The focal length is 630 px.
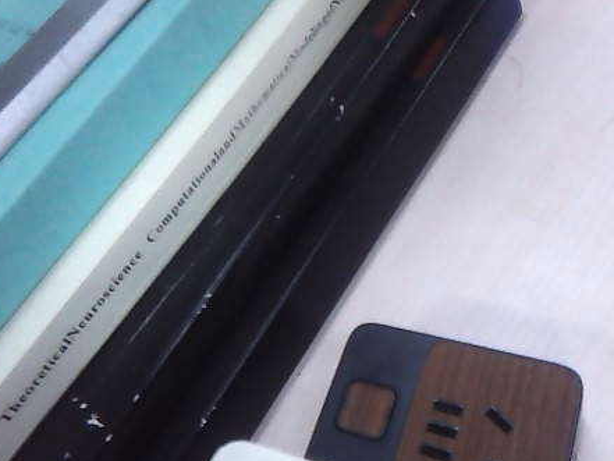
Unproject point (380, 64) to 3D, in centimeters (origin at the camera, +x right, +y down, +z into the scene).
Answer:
(2.5, -5.6, 21.6)

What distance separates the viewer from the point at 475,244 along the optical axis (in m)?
0.207

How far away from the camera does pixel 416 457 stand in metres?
0.150

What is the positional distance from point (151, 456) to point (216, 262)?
57 mm

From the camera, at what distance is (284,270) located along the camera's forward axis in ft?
0.656

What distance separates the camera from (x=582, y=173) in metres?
0.207

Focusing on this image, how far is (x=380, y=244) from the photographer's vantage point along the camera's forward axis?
218mm

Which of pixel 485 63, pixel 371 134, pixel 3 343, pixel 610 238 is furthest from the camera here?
pixel 485 63

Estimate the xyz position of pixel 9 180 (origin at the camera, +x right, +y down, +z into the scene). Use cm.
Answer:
(-7.4, -1.2, 16.8)

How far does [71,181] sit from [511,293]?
0.132m

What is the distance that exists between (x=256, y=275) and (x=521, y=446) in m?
0.092

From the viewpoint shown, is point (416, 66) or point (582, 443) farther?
point (416, 66)

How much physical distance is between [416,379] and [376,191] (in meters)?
0.080

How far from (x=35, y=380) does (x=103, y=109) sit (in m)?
0.073

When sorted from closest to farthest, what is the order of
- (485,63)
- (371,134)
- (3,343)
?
1. (3,343)
2. (371,134)
3. (485,63)

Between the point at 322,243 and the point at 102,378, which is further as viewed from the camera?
the point at 322,243

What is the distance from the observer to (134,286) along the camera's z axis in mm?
181

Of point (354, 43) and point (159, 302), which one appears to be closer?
point (159, 302)

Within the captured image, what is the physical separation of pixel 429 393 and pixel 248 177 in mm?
83

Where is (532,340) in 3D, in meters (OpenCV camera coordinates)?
(0.069, 0.033, 0.186)

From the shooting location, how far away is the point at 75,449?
0.170m

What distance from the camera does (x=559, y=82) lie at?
227 mm

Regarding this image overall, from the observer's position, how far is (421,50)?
0.223 m
